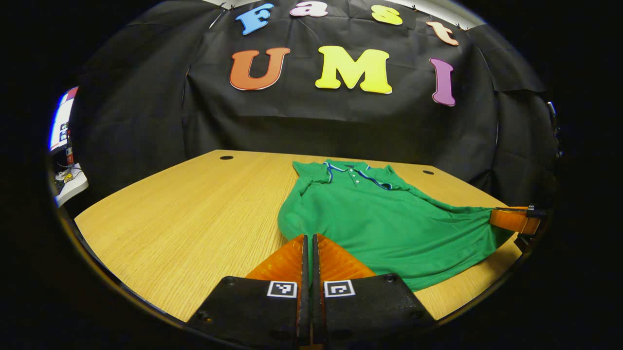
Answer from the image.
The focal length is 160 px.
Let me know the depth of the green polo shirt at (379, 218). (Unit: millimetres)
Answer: ~232 mm.
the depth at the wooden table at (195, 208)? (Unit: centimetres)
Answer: ~22.2 cm.
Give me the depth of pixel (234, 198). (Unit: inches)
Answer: ~10.7 in.
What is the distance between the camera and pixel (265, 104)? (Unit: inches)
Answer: ~23.5 in.
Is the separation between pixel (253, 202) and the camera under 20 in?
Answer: Yep.
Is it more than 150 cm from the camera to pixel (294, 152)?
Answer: Nope.
